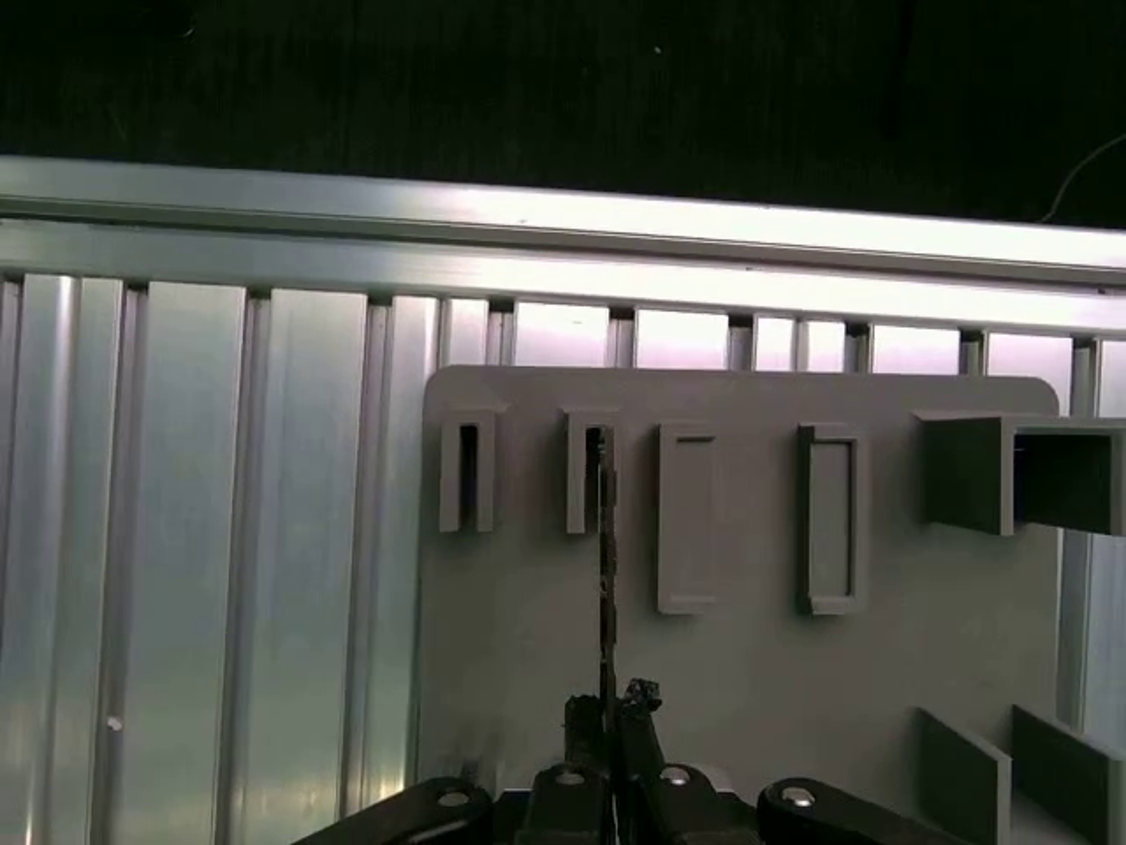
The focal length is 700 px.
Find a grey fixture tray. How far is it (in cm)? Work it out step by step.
Pixel: (857, 643)
Edge pixels: (421, 598), (1054, 611)
Span in pixels = √((1054 − 421)² + (611 − 598)²) = 633 px
Real span ≈ 20.8 cm
Distance = focal length × real span / span in pixels = 700 × 20.8 / 633 = 23.0 cm
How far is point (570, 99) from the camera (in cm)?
103.8
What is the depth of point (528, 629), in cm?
22.2
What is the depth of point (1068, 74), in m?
1.089
